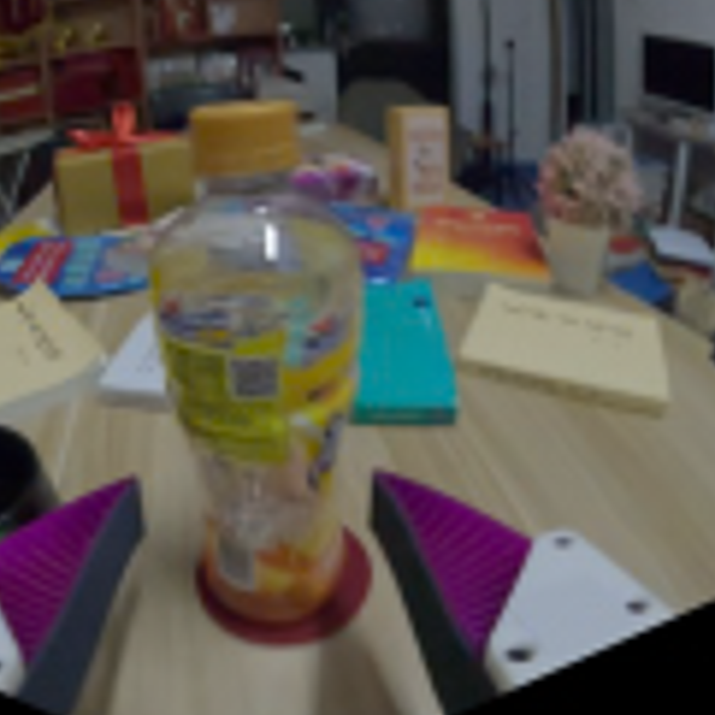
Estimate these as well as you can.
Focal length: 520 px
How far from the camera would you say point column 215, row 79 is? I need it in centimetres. 262.8cm
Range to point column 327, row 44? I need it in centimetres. 293.0cm
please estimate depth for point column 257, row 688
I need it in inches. 7.7in
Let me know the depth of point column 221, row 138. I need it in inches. 5.0in
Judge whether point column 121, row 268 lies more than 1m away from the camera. no
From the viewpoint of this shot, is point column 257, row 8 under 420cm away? yes
